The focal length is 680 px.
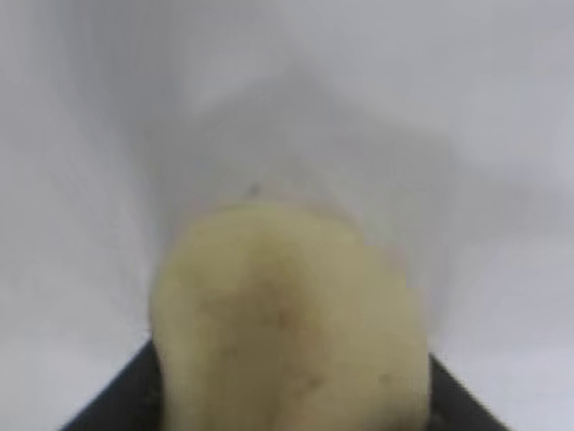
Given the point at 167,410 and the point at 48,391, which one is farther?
the point at 48,391

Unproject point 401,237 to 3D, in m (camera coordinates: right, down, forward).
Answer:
(0.020, 0.004, 0.118)

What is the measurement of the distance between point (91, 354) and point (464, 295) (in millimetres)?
74

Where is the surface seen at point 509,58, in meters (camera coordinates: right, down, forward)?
(0.035, -0.025, 0.108)

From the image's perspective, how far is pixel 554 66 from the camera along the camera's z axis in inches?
4.20

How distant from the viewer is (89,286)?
133mm

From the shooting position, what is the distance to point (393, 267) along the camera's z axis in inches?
4.71

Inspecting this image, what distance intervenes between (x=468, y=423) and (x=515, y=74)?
0.178 ft

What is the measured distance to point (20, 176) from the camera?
5.14 inches

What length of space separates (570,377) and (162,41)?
91 mm

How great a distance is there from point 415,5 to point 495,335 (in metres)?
0.058

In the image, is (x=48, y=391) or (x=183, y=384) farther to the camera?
(x=48, y=391)

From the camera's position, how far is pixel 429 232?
0.384 feet

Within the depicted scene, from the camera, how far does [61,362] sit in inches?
5.47

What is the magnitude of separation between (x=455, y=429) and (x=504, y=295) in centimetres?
3.6

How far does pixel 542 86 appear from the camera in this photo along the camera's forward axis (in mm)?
108

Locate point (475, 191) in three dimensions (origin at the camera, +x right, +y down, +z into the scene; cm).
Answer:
(3.2, -0.4, 11.4)

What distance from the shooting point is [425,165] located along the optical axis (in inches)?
4.51

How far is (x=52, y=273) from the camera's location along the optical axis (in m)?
0.134
